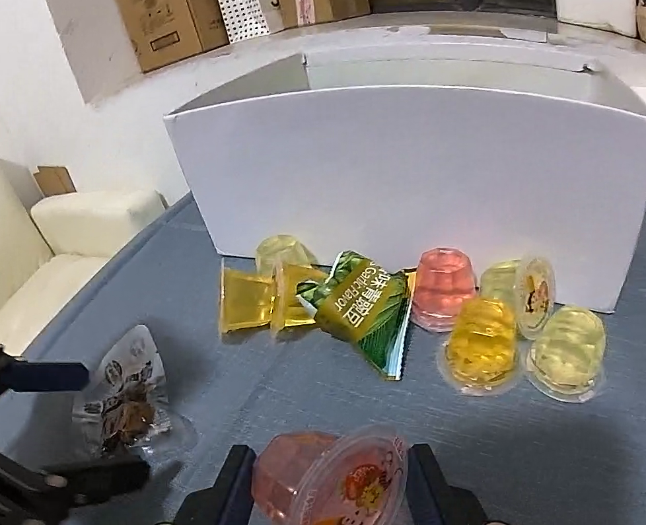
**Question:** Which of the point at (172, 172) and the green pea packet at (368, 312) is at the front, depth-wise? Format: JSON
**Answer:** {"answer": "green pea packet at (368, 312)"}

**Question:** Which of the point at (285, 146) and the pink jelly cup at (335, 500) is at the front, depth-wise? Format: JSON
**Answer:** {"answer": "pink jelly cup at (335, 500)"}

**Question:** Which of the white box at (414, 179) and the point at (487, 46) is at the front, depth-wise? Format: JSON
**Answer:** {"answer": "white box at (414, 179)"}

**Question:** Which of the point at (403, 83) and the point at (221, 493) is at the front, depth-wise? Format: JSON
**Answer:** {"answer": "point at (221, 493)"}

